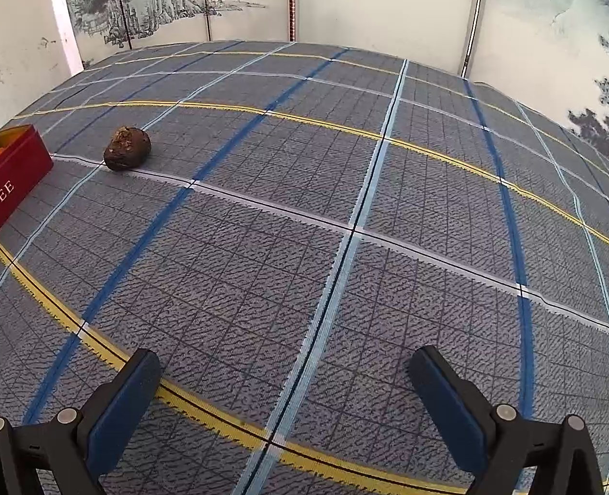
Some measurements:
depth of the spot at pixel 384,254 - 146 mm
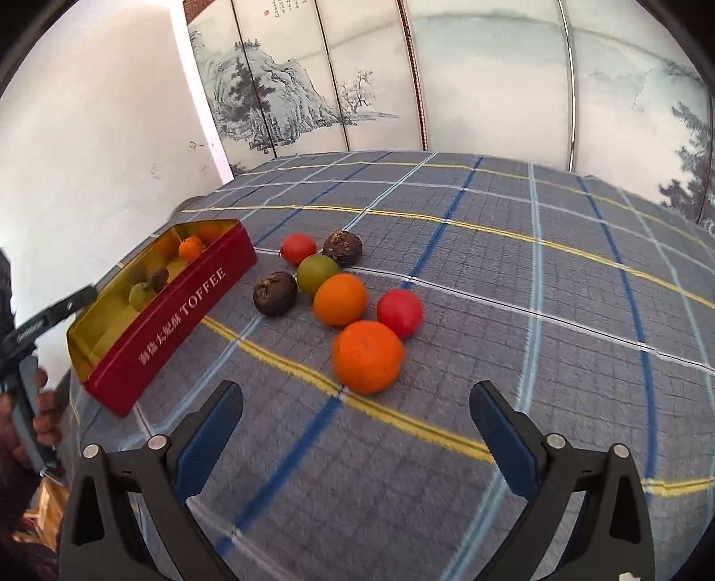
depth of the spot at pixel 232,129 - 1360 mm
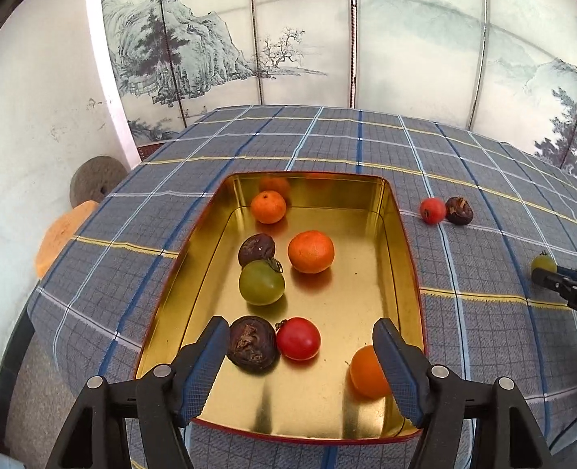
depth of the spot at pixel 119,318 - 200 mm
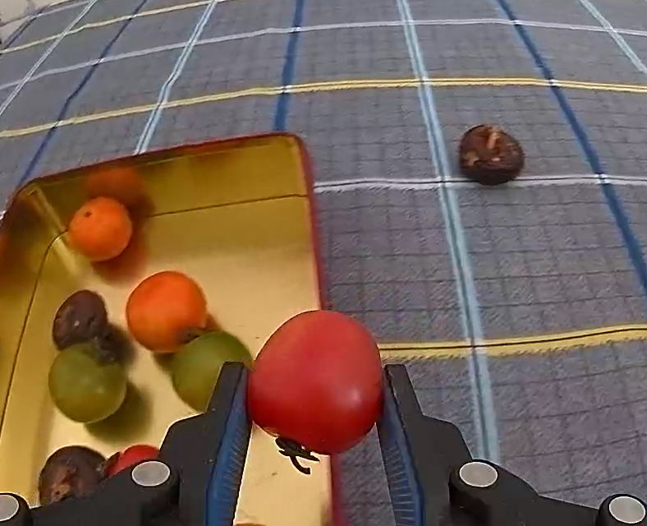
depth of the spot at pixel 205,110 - 367 mm
